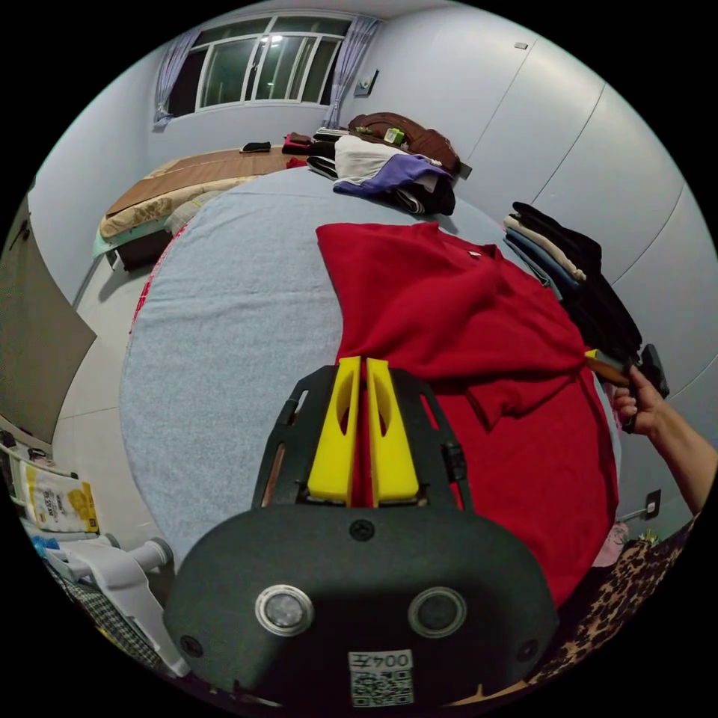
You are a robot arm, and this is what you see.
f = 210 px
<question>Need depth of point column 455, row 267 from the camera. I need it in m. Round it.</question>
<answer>Point column 455, row 267 sits about 0.30 m away.</answer>
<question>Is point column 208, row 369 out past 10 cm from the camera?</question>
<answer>Yes</answer>
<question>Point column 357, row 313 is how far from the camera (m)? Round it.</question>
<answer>The depth is 0.22 m.</answer>
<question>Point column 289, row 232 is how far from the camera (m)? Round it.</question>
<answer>0.28 m or so.</answer>
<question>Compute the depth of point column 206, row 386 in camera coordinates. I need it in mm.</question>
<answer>Point column 206, row 386 sits about 158 mm away.</answer>
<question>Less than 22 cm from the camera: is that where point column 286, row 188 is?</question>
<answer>No</answer>
